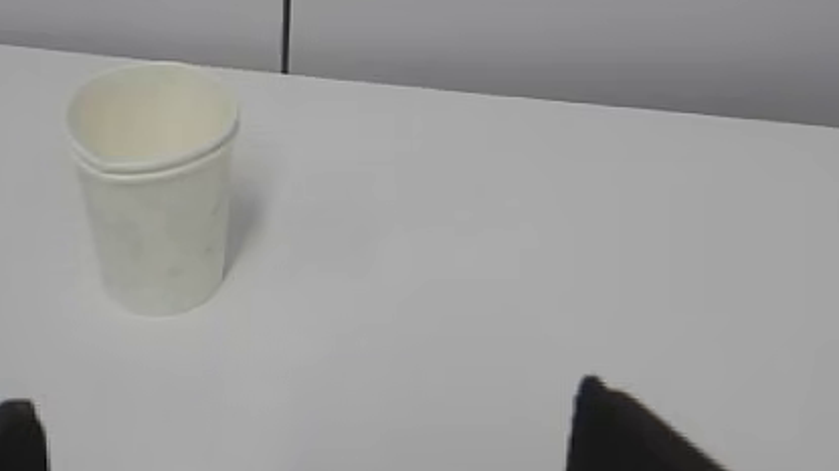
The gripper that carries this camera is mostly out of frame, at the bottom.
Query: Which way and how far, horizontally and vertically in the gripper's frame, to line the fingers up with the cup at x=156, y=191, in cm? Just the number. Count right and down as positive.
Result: -5.4, 6.4
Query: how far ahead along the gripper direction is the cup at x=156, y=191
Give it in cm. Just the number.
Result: 25.3
